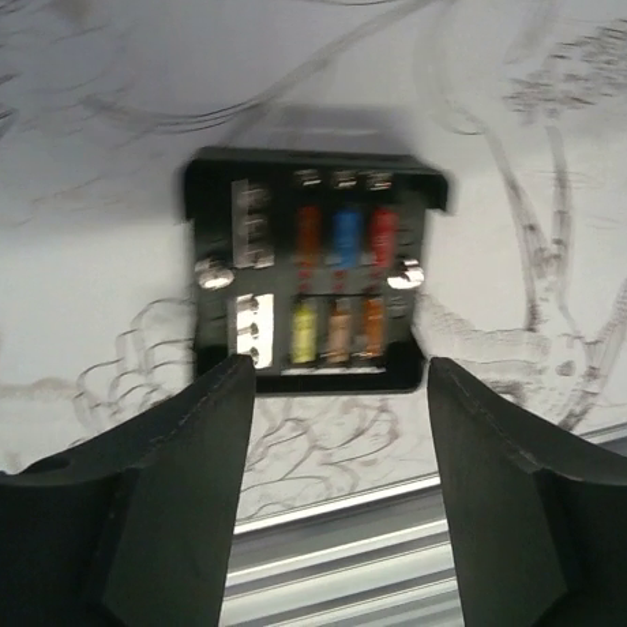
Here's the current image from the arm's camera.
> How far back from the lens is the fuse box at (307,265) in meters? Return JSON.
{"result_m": 0.19}
